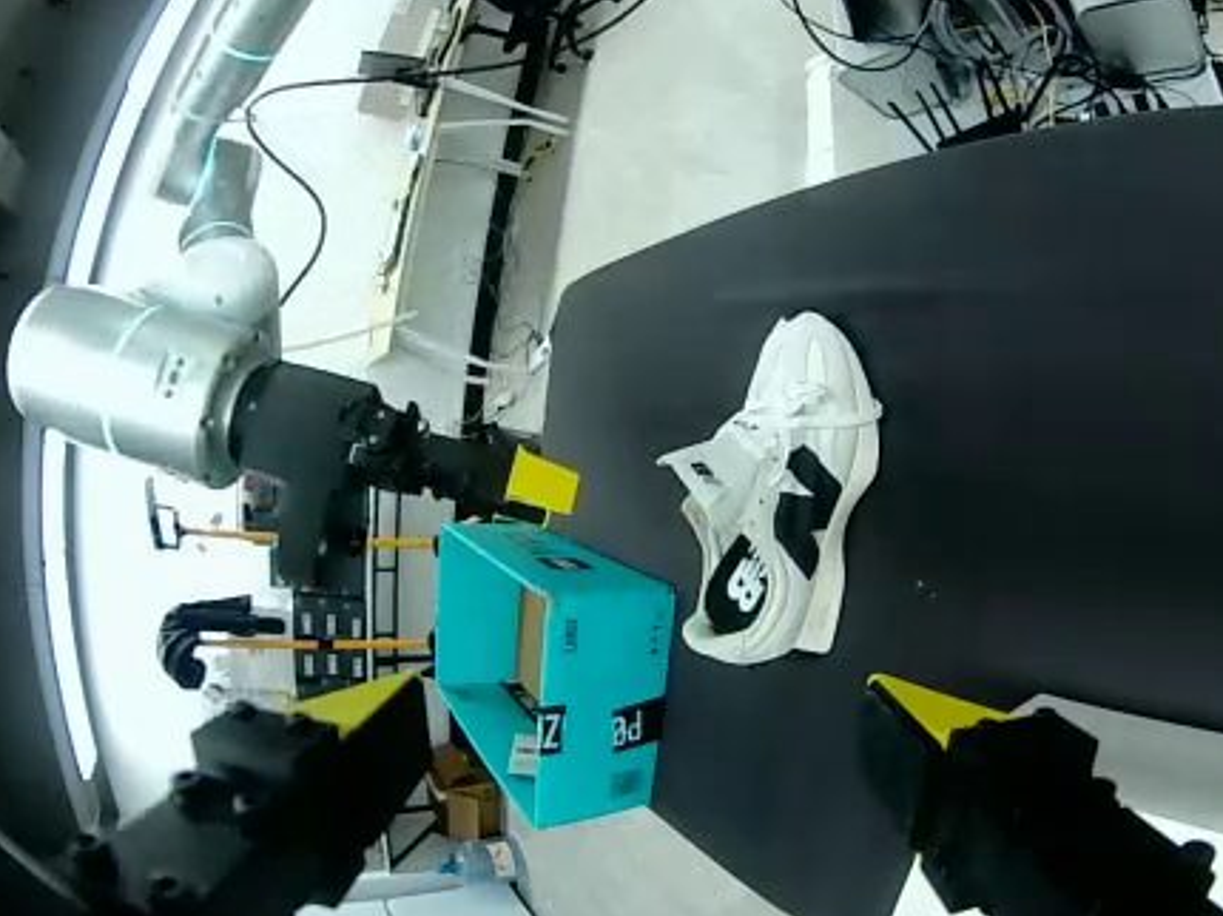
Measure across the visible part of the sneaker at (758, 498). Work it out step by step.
Actual size: about 28.0 cm
Endpoints: (719, 657), (805, 315)
Apparent size = sqrt((805 - 719)^2 + (657 - 315)^2) = 353 px
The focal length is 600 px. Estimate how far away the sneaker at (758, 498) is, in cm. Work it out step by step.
Distance from the camera = focal length * actual size / apparent size = 600 * 28.0 / 353 = 47.6 cm
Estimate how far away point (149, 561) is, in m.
2.403
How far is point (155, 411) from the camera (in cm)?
24.1
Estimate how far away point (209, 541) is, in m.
2.068
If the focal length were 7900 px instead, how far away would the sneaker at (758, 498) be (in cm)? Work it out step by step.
Distance from the camera = focal length * actual size / apparent size = 7900 * 28.0 / 353 = 626.6 cm
